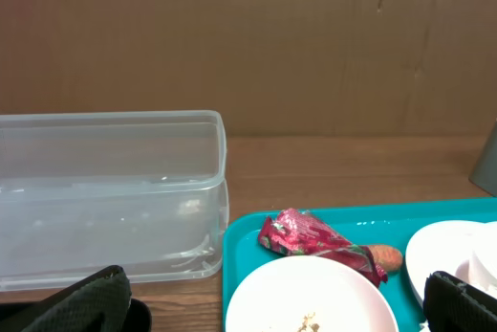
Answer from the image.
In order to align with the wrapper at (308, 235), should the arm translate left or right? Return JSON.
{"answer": "right"}
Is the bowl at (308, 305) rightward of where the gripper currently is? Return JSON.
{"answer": true}
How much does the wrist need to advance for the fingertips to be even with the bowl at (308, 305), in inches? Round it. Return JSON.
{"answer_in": 5}
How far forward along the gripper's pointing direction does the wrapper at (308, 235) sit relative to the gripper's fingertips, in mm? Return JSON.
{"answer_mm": 189}
